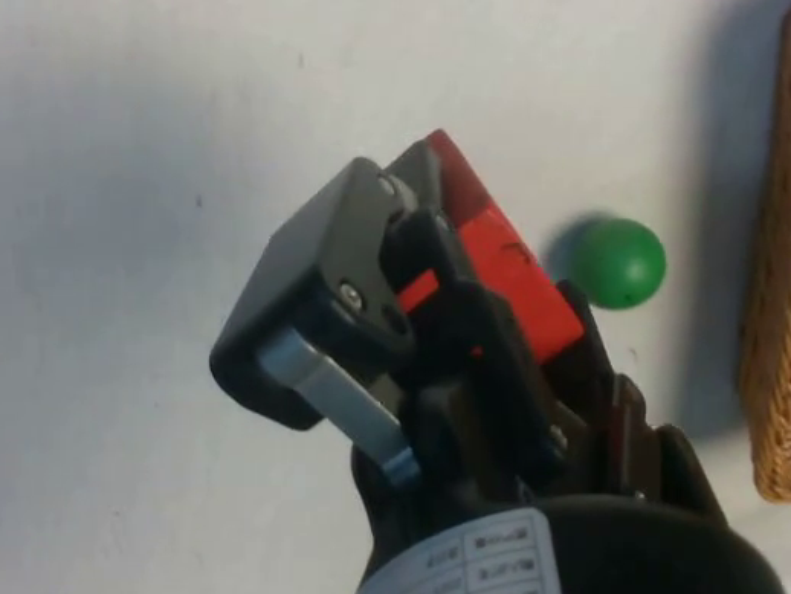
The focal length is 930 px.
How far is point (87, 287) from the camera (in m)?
0.390
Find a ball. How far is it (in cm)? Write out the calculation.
Position in the image: (619, 263)
Opposite edges: (576, 246), (662, 283)
Size in pixels = √((662 - 576)² + (283 - 246)²) = 94 px
Physical size ≈ 4.2 cm
Distance = focal length × physical size / size in pixels = 930 × 4.2 / 94 = 41.6 cm
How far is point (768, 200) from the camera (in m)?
0.455
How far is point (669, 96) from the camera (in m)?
0.411
